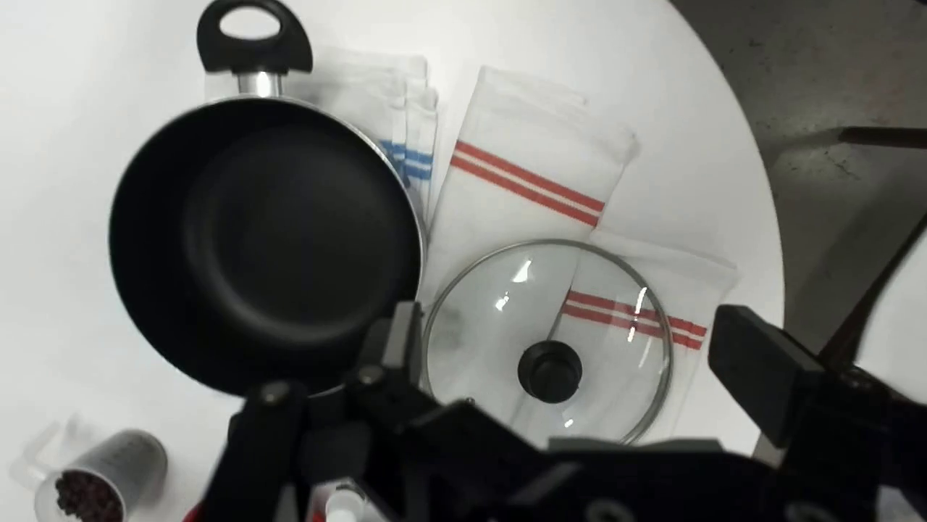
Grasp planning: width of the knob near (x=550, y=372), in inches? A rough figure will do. 2 in.
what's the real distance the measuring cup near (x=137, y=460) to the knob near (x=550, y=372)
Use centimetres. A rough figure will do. 41 cm.
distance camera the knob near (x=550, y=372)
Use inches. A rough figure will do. 19 in.
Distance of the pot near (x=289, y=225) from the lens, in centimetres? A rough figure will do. 50 cm.
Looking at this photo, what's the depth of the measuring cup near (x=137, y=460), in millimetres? 521 mm.
